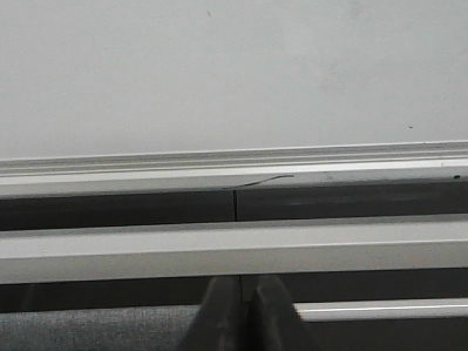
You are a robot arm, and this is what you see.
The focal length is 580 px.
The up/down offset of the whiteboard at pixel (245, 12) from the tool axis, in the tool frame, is 0.04 meters up.
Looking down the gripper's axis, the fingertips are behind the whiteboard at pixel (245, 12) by 0.13 meters.
